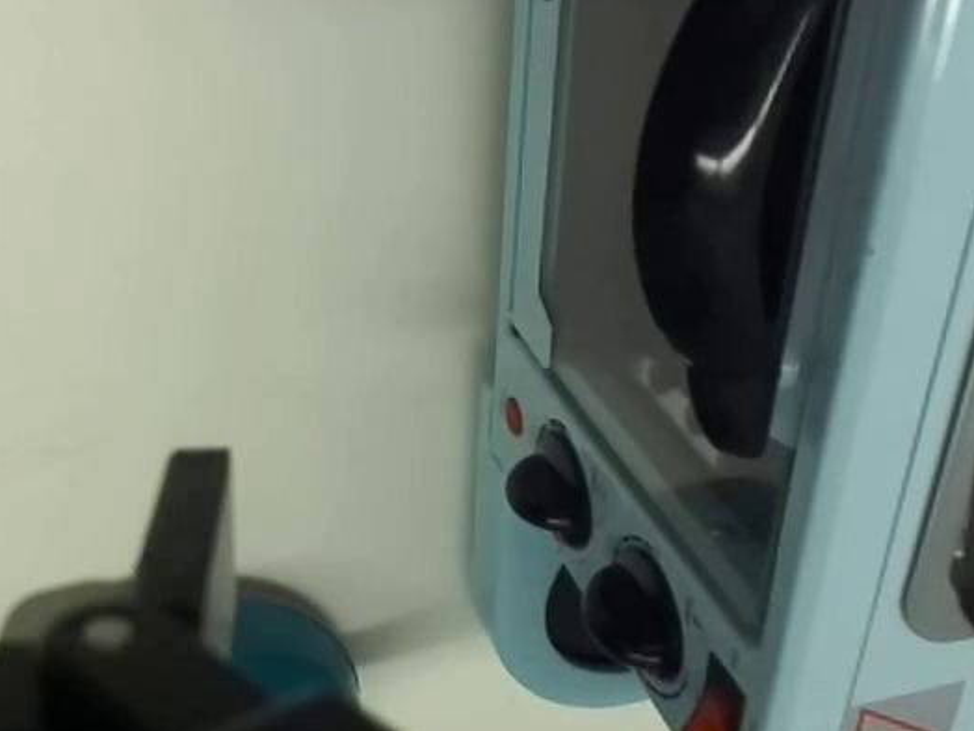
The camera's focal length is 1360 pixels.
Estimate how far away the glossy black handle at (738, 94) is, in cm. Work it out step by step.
Actual size ≈ 2.9 cm
Opposite edges: (659, 79), (823, 111)
Apparent size = sqrt((823 - 659)^2 + (111 - 79)^2) = 167 px
Depth = focal length * actual size / apparent size = 1360 * 2.9 / 167 = 23.6 cm
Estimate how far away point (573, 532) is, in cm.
40.8
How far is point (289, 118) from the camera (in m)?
0.42
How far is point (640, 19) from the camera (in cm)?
39.0
